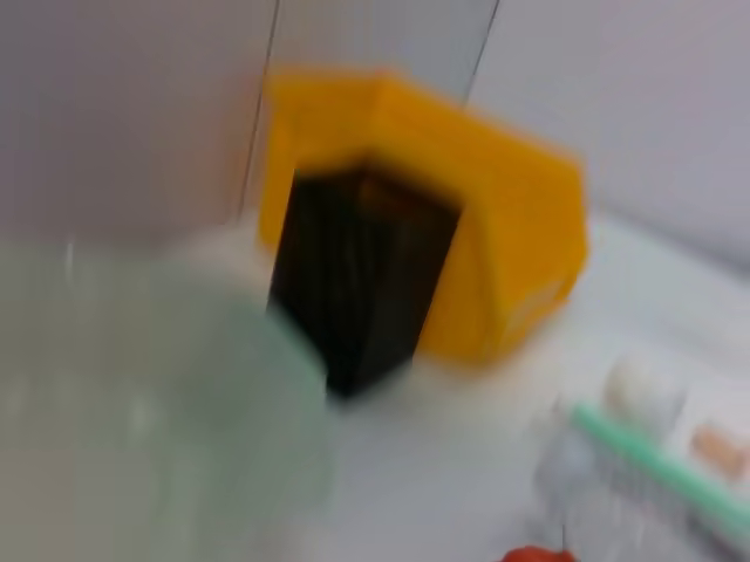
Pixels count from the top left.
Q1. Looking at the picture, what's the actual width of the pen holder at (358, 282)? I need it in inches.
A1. 3.9 in

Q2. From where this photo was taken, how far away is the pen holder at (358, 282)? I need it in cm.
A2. 38.0 cm

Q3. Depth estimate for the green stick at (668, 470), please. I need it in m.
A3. 0.417 m

